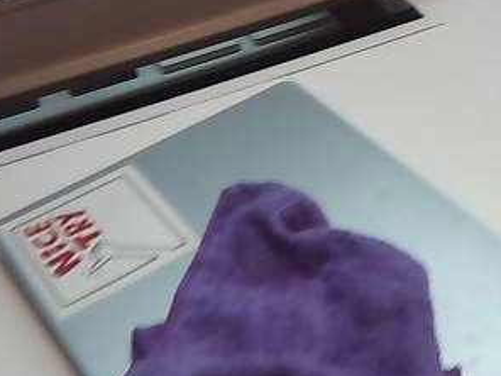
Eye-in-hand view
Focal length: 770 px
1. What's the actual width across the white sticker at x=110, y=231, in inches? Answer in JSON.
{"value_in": 3}
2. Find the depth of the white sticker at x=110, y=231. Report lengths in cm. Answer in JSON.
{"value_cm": 45}
